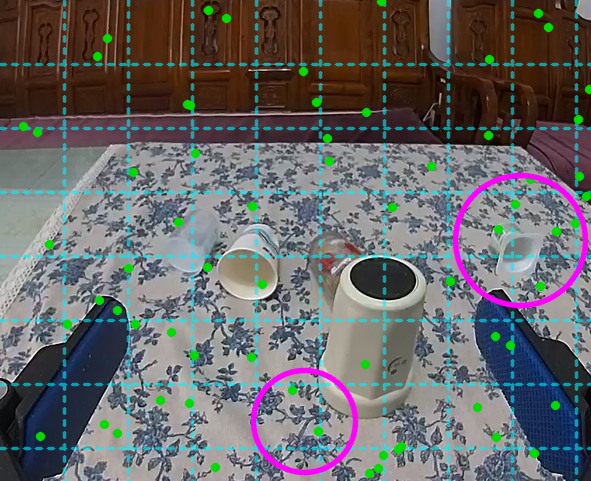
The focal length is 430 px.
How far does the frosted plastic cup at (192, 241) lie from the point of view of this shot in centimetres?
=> roughly 52.9 centimeters
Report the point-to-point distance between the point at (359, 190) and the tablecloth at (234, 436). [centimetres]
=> roughly 50.1 centimeters
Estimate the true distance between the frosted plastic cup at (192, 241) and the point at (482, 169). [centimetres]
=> roughly 62.0 centimeters
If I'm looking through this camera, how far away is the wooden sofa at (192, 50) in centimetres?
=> roughly 142.4 centimeters
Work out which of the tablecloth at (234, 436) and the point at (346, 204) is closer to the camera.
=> the tablecloth at (234, 436)
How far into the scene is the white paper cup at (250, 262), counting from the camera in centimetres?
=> roughly 49.3 centimeters
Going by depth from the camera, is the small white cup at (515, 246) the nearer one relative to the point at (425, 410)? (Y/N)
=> N
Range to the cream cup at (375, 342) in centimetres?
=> roughly 32.5 centimeters
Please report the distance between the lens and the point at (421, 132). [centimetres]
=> roughly 132.8 centimeters
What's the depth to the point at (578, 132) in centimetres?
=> roughly 136.6 centimeters
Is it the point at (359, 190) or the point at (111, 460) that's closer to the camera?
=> the point at (111, 460)
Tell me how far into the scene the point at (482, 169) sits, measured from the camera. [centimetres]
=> roughly 83.7 centimeters
